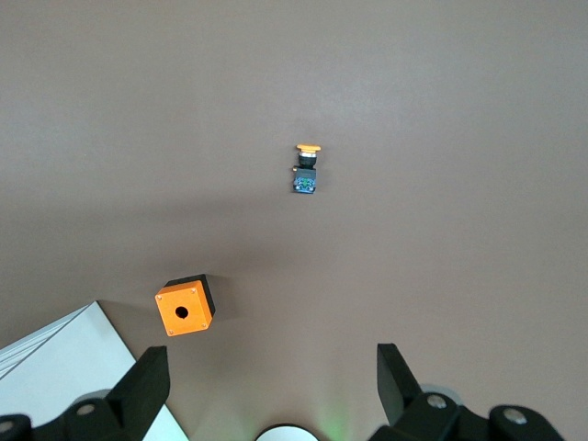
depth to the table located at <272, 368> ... 68.5 cm
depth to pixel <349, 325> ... 66.4 cm
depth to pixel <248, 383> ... 69.3 cm
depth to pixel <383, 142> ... 59.0 cm
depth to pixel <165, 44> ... 55.6 cm
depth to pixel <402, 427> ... 9.3 cm
